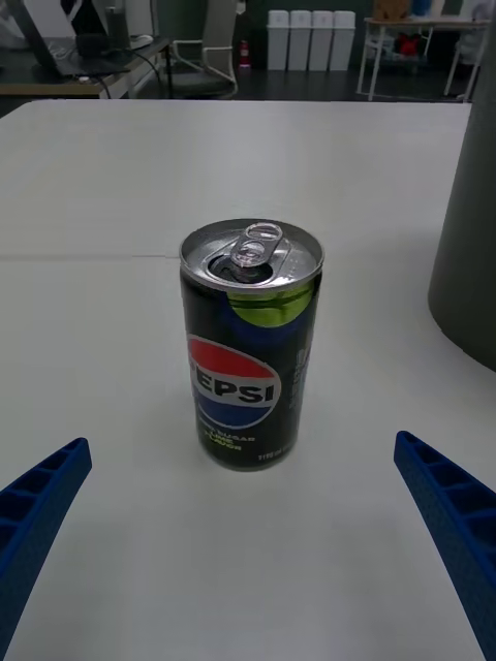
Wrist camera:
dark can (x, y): (252, 343)
